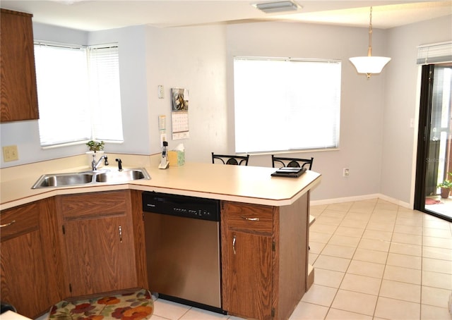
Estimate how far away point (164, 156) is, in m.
3.39
